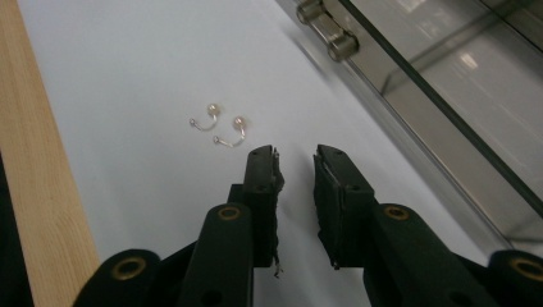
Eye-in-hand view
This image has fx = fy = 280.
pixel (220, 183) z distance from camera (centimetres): 12.6
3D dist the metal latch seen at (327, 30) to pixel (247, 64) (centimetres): 4.2
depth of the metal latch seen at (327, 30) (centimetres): 12.3
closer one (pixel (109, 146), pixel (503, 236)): pixel (503, 236)
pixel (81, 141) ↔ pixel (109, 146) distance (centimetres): 1.7
